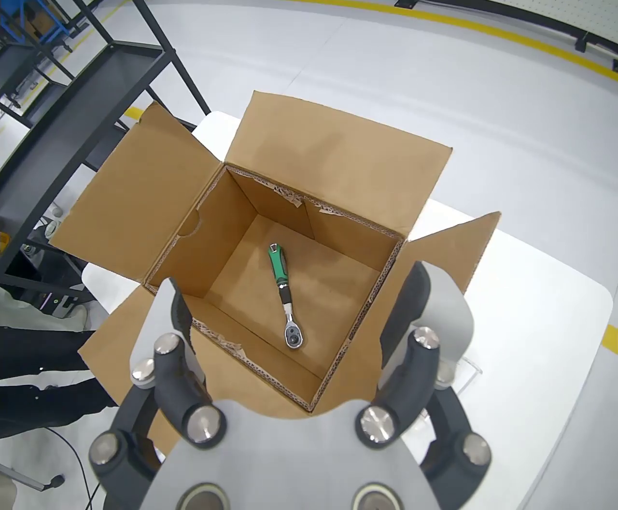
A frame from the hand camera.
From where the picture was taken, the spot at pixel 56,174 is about 566 millimeters away.
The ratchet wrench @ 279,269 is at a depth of 441 millimeters.
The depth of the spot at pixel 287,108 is 344 millimeters.
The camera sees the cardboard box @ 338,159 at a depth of 314 millimeters.
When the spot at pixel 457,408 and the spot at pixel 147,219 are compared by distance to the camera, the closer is the spot at pixel 457,408.
